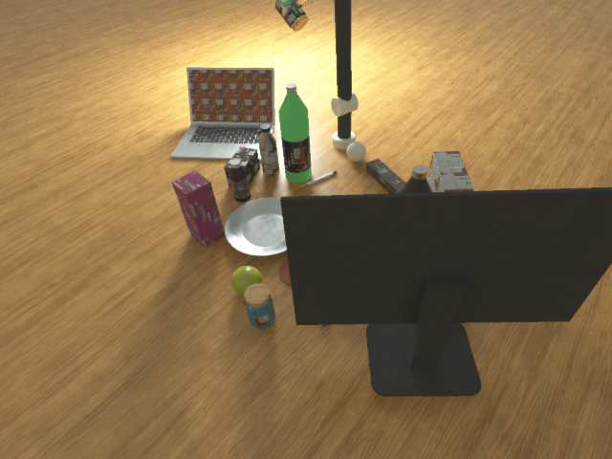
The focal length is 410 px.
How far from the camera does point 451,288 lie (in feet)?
2.145

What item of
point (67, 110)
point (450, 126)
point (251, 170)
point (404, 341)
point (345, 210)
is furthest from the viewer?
point (67, 110)

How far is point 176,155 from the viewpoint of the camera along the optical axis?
1459mm

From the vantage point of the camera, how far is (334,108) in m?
1.369

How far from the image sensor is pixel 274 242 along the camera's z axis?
113.3 centimetres

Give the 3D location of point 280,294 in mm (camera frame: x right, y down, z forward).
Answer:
(-63, 161, 1010)

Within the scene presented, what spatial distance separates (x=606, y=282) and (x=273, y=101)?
1.193 metres

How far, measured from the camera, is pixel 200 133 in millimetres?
1558

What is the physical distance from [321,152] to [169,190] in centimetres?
53.6

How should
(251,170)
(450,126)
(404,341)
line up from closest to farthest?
1. (404,341)
2. (251,170)
3. (450,126)

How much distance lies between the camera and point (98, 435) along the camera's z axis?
0.791 metres

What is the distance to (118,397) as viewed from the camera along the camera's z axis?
84.3cm

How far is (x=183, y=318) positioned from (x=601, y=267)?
84.6 cm

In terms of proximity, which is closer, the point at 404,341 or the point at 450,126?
the point at 404,341

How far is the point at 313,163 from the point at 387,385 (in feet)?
2.655

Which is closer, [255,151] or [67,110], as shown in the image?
[255,151]

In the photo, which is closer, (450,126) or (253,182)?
(253,182)

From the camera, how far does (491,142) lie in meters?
1.430

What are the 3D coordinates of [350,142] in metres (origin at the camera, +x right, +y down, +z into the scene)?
(0.157, -0.305, 1.430)

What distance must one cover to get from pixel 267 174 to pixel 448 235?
840 mm

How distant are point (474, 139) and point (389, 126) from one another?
1.009 feet

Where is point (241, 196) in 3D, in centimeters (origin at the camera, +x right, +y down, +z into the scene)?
(-20.0, -10.2, 125.5)

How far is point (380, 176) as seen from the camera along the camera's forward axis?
50.26 inches
